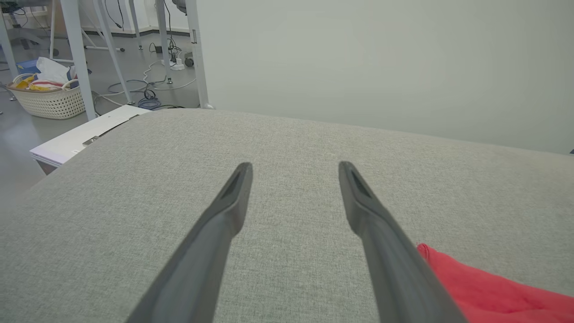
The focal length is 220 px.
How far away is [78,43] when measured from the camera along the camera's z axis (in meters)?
0.764

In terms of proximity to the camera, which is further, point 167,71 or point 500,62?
point 167,71

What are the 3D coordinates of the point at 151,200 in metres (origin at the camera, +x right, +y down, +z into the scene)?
(-0.147, 0.051, 0.235)

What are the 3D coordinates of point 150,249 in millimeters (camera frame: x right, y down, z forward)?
(-122, 86, 192)

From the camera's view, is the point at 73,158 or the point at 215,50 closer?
the point at 73,158

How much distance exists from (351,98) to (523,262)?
494 millimetres

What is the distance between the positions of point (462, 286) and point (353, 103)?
524 mm

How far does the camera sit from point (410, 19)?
0.484 metres

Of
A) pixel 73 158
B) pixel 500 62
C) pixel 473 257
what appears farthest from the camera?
pixel 500 62

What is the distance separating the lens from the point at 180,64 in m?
1.735

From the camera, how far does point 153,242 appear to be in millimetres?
197

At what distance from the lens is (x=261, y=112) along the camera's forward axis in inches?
27.09

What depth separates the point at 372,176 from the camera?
0.930 feet

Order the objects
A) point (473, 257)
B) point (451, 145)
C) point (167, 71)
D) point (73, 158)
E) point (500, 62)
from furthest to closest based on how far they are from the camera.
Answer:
point (167, 71) > point (500, 62) > point (451, 145) > point (73, 158) > point (473, 257)

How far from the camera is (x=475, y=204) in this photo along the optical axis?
0.847 ft

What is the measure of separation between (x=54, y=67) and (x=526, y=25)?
5.927ft

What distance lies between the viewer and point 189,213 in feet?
0.735

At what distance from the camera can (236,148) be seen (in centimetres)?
31.9

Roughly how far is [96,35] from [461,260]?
350.6 cm

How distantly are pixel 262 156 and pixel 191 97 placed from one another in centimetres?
120.7

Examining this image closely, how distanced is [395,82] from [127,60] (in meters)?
2.173

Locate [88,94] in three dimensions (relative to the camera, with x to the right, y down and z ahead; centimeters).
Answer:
(-81.6, -24.5, 87.0)

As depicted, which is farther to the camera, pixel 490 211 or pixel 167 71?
pixel 167 71
